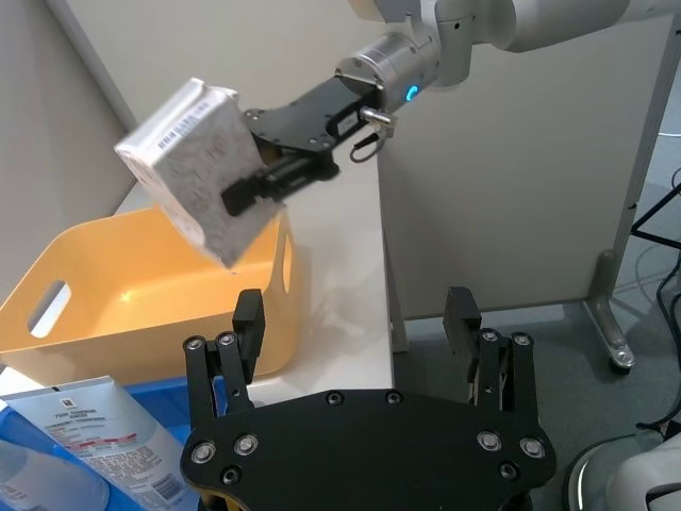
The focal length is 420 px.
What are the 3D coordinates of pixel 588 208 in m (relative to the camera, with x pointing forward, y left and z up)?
(0.948, -0.569, 0.109)

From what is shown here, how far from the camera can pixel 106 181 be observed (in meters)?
0.754

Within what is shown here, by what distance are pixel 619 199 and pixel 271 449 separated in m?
1.063

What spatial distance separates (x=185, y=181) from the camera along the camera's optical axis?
9.30 inches

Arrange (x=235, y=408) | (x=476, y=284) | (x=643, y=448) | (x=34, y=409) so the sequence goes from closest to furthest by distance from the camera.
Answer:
1. (x=235, y=408)
2. (x=34, y=409)
3. (x=643, y=448)
4. (x=476, y=284)

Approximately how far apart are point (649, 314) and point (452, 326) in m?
1.287

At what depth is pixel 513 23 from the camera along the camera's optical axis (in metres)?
0.342

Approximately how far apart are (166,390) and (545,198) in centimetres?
86.9

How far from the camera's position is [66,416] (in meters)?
0.261

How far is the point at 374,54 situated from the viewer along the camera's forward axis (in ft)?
1.042

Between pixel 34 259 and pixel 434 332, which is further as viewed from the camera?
pixel 434 332

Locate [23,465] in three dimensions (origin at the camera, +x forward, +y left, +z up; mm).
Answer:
(295, 224, -149)

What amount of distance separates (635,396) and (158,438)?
3.655 ft

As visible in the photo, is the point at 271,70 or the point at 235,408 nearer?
the point at 235,408

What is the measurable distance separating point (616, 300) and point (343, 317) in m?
1.085

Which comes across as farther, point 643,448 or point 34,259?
point 643,448

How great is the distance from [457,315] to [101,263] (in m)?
0.511

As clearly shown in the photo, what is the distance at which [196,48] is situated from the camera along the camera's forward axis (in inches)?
28.27

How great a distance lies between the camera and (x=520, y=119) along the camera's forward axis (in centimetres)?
80.8

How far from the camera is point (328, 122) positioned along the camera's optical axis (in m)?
0.290

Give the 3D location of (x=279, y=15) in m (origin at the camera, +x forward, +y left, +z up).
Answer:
(0.685, 0.099, 0.396)

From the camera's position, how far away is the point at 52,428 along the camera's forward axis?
0.874ft

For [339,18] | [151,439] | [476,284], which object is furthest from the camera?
[476,284]
